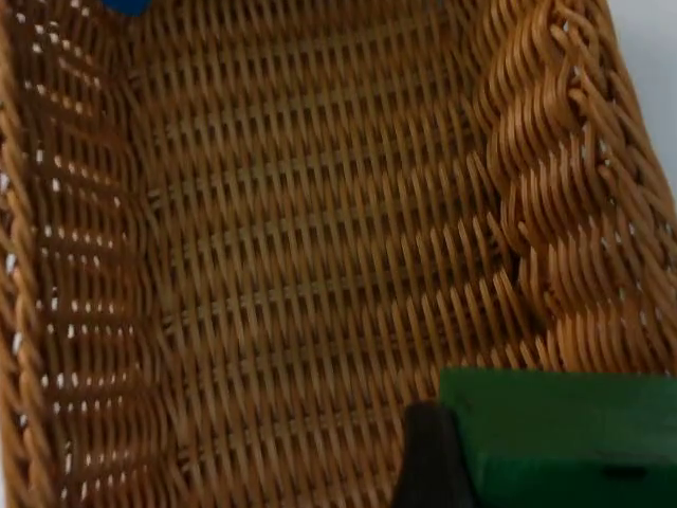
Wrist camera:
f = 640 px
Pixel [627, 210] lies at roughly 0.184 m from the camera.
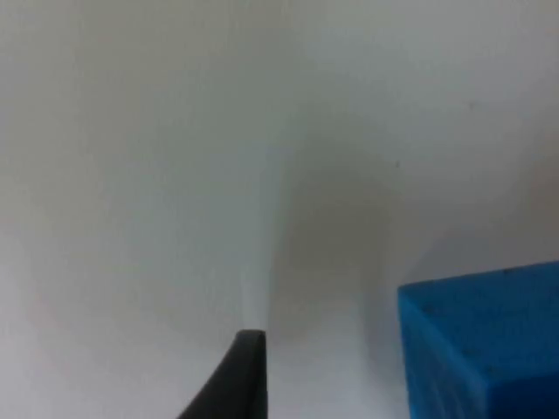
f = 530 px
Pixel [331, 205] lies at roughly 0.138 m from the camera.
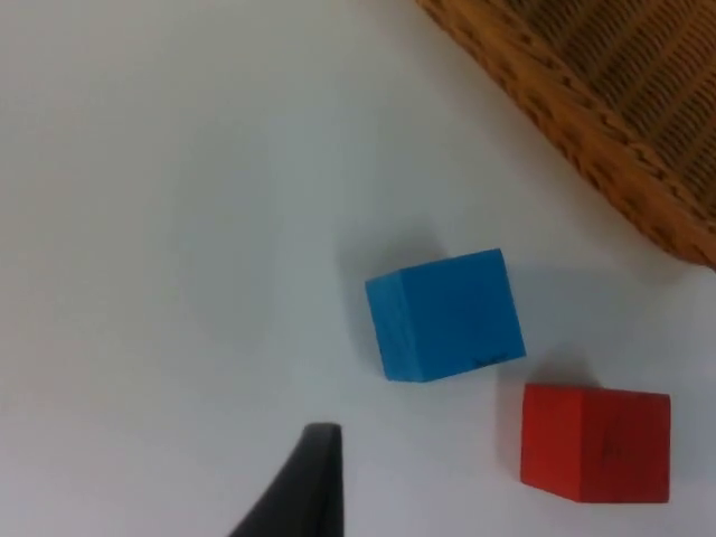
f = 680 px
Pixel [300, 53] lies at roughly 0.335 m from the camera.
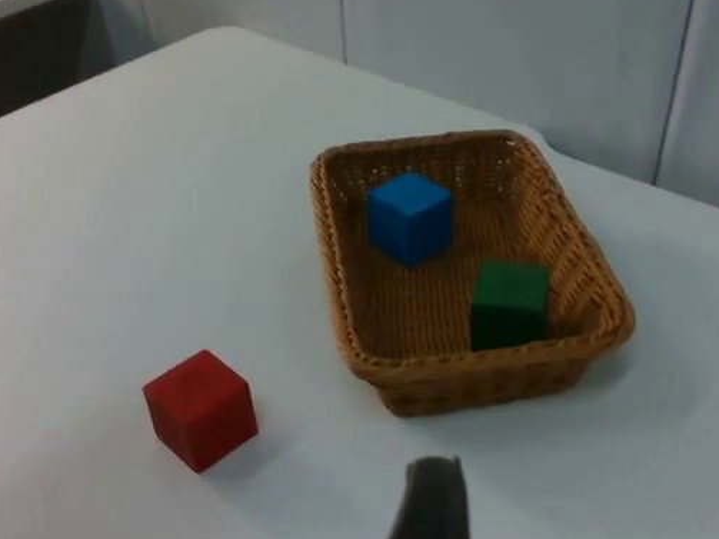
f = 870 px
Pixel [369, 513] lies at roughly 0.531 m from the camera.
